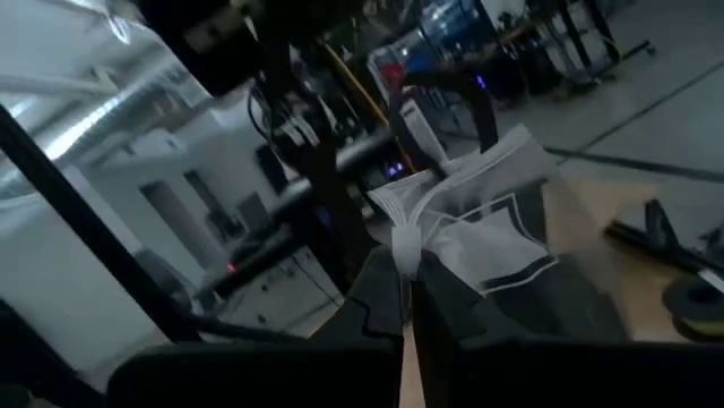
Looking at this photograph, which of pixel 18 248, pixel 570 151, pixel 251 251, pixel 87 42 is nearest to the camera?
pixel 251 251

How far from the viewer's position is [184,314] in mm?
670

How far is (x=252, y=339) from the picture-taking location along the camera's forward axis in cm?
67.0

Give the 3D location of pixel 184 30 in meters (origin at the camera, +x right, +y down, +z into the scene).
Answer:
(-0.094, -0.091, 0.190)

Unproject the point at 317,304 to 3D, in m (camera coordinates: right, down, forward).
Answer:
(-0.387, 0.814, 3.016)

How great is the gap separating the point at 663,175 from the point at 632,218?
168.6 cm

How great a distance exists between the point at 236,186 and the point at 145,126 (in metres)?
1.318

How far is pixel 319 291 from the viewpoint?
3199 mm

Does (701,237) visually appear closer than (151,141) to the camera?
Yes

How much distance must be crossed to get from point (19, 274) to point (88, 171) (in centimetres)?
131.8

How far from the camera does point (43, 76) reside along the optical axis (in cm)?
325.4

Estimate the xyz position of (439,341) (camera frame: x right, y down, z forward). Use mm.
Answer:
(14, 25, 68)

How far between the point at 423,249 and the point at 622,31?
578.2 cm

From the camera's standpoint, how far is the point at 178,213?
480.2cm

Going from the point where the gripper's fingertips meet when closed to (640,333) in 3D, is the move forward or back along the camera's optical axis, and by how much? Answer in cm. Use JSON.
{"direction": "forward", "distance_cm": 28.8}

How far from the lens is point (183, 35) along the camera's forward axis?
0.191 meters

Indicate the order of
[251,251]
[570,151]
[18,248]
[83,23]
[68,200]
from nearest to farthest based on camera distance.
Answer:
[68,200] < [251,251] < [570,151] < [83,23] < [18,248]

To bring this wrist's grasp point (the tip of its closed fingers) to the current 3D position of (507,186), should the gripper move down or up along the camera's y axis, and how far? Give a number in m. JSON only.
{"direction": "up", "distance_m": 0.025}

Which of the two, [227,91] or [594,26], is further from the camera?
[594,26]

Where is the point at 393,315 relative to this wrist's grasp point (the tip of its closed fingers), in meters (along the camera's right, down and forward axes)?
(-0.005, 0.001, -0.043)

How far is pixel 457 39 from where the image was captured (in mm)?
4700

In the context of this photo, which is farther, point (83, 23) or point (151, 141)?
point (151, 141)

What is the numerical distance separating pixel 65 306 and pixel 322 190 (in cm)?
503.9

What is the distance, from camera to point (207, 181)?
4.813 metres

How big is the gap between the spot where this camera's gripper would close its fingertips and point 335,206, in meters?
0.467

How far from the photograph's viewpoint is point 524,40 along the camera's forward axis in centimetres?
402.3

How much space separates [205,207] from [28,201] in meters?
1.772
